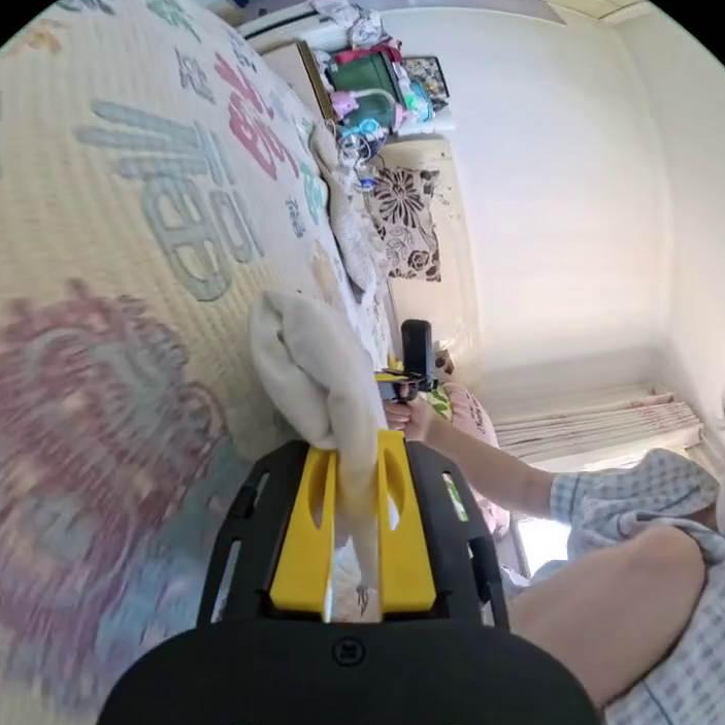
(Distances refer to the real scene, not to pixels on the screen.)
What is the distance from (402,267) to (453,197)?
71.4 centimetres

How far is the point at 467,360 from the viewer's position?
242.0cm

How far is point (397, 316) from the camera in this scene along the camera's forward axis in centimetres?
216.1

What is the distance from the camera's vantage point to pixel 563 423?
1949 millimetres

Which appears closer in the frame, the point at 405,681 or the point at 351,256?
the point at 405,681

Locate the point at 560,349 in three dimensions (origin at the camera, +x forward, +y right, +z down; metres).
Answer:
(2.322, 1.795, -0.200)

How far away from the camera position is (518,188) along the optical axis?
179.9 centimetres

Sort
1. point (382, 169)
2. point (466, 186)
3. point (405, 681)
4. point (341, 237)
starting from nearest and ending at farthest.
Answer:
1. point (405, 681)
2. point (341, 237)
3. point (382, 169)
4. point (466, 186)

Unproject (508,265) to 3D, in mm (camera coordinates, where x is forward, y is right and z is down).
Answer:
(2070, 1117, -790)

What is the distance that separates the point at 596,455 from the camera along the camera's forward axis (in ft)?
5.217

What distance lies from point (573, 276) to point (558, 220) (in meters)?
0.489

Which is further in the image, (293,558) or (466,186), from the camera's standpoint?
(466,186)

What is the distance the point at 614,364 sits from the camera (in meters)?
2.279

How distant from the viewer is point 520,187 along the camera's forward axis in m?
1.793

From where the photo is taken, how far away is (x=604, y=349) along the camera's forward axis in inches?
88.41

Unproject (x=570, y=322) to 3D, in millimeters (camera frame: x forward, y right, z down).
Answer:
(2207, 1821, -438)

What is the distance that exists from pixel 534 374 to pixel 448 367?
3.292 ft

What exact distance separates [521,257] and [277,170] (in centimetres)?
218.1

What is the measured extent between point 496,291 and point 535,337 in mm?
574

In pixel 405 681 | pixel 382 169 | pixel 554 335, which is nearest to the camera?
pixel 405 681

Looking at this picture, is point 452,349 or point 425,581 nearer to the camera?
point 425,581

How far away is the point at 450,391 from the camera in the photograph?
192.9cm

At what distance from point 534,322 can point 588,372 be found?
2.802ft
